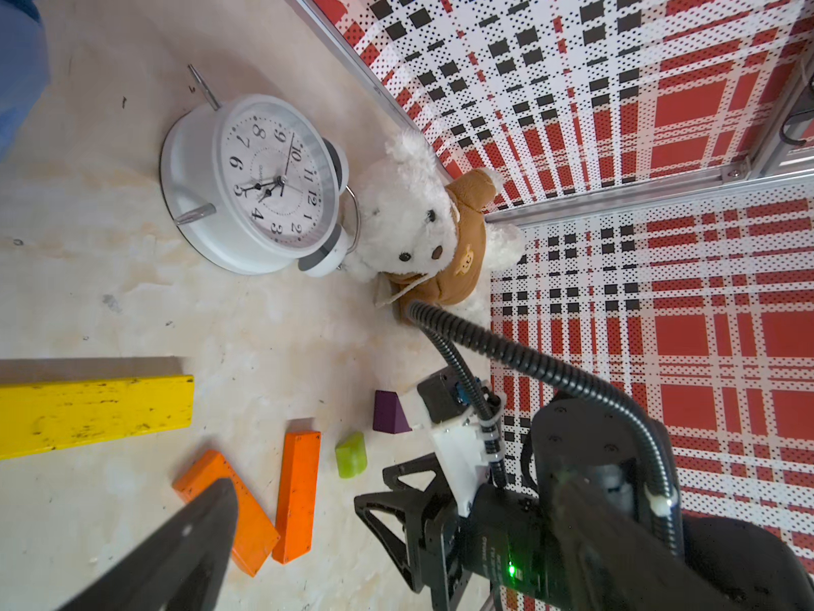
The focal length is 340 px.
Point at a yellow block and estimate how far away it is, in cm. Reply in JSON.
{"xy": [22, 418], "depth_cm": 15.2}
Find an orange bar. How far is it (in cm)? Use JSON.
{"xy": [300, 452], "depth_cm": 28.2}
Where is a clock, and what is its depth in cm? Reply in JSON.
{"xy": [253, 174], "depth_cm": 22.5}
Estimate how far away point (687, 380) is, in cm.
58.9
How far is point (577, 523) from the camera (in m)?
0.085
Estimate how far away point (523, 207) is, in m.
0.768
